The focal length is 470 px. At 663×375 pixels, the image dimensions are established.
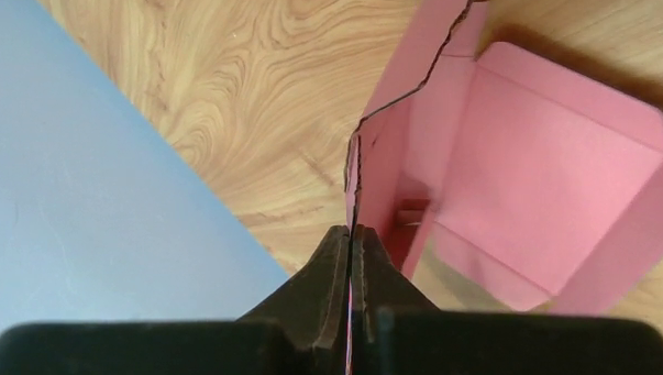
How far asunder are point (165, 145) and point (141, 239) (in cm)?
13.4

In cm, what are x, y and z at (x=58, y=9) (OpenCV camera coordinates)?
(-31.6, -20.7, 55.4)

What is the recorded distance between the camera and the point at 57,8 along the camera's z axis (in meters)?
0.554

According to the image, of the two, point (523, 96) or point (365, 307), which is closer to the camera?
point (365, 307)

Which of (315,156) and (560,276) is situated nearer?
(560,276)

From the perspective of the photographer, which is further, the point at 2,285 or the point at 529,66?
the point at 2,285

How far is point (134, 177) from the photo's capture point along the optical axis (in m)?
0.658

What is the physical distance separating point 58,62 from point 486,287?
620 millimetres

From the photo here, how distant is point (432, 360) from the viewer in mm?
32

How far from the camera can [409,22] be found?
0.183m

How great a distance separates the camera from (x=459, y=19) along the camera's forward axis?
173 mm

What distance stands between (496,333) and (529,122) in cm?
17.6

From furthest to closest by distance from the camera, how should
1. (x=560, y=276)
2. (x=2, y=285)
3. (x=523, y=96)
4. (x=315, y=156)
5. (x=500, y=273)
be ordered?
(x=2, y=285), (x=315, y=156), (x=500, y=273), (x=560, y=276), (x=523, y=96)

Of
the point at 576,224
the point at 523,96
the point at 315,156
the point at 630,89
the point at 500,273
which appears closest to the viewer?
the point at 630,89

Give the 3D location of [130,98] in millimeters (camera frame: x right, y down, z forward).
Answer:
(-255, -113, 608)

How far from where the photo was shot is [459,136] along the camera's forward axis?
0.729 ft

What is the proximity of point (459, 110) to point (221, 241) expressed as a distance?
0.543 metres

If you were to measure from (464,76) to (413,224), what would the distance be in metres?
0.091

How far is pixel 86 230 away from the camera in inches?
24.77

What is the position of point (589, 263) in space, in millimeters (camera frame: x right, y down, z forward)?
(120, 35, 214)

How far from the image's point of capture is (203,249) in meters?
0.685

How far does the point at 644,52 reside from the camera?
0.143 meters

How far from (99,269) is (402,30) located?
1.869 feet
